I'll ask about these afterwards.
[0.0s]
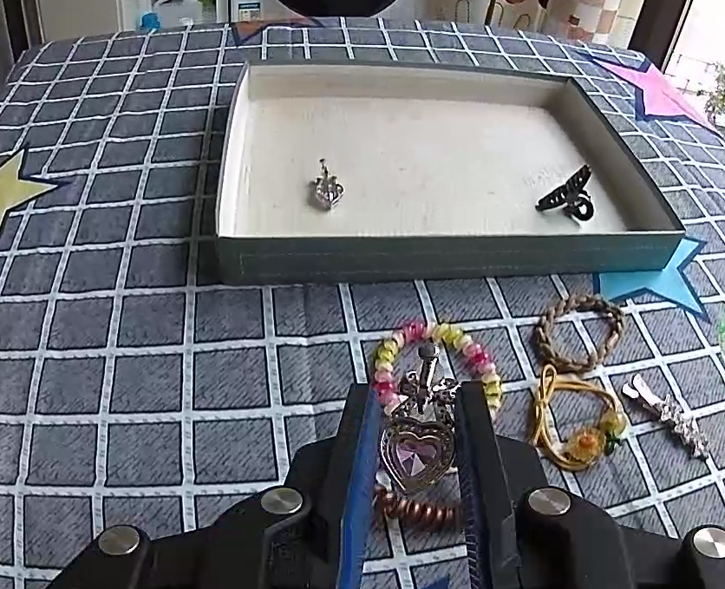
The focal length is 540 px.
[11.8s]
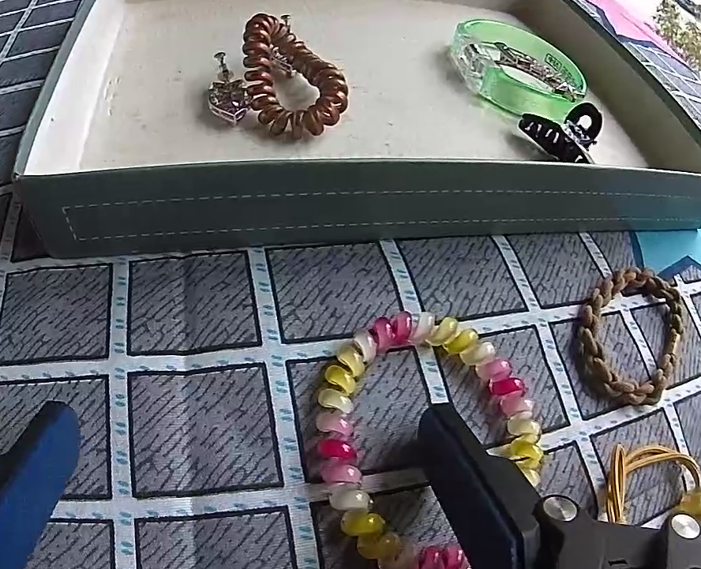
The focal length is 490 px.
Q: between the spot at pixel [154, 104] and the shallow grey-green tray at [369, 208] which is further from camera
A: the spot at pixel [154, 104]
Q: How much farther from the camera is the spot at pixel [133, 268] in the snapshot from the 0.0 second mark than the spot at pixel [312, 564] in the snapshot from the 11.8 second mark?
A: 19.7 cm
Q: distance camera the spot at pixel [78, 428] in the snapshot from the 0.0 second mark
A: 23.1 cm
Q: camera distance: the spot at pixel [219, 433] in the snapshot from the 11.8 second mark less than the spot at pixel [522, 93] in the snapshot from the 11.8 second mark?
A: yes
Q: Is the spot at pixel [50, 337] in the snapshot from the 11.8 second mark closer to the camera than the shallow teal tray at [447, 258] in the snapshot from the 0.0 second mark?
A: yes
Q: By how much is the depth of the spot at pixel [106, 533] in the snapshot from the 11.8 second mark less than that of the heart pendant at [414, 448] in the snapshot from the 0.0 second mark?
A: 3.4 cm
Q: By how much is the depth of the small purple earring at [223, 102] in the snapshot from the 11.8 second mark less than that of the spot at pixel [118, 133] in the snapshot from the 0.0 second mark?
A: 20.6 cm
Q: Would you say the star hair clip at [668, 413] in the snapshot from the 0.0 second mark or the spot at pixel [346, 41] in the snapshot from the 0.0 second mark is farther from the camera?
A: the spot at pixel [346, 41] in the snapshot from the 0.0 second mark
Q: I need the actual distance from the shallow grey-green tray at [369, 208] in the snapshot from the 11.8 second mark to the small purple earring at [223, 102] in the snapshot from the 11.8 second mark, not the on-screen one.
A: 8.2 cm
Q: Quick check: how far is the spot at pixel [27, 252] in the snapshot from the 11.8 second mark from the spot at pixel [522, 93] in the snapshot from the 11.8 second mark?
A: 21.7 cm
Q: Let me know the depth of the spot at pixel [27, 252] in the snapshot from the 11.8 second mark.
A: 13.7 cm
